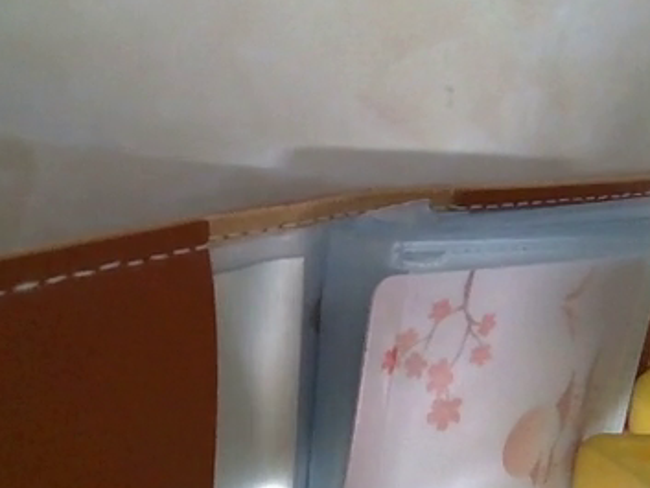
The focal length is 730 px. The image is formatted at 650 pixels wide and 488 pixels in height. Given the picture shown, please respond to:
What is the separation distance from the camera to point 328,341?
95mm

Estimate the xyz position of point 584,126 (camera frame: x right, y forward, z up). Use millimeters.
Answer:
(42, 121, 19)

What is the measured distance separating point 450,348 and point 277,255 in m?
0.027

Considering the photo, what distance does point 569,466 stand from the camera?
12.3 cm

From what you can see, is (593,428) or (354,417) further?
(593,428)

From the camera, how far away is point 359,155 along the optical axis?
0.101 meters

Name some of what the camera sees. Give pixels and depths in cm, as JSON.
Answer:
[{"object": "credit cards", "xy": [475, 398], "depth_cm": 10.3}]

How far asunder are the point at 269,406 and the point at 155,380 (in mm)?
21

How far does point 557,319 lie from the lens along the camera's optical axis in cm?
10.9

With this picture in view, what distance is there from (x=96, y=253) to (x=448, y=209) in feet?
0.172

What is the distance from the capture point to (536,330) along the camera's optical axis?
10.7cm

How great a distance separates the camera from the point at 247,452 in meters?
0.097

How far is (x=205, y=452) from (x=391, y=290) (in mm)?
30

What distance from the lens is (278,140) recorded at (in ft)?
0.309

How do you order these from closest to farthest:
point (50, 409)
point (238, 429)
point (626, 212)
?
point (50, 409) → point (238, 429) → point (626, 212)

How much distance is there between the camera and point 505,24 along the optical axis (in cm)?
10.7

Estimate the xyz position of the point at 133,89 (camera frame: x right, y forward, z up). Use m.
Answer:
(-0.022, 0.083, 0.017)

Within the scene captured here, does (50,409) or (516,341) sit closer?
(50,409)
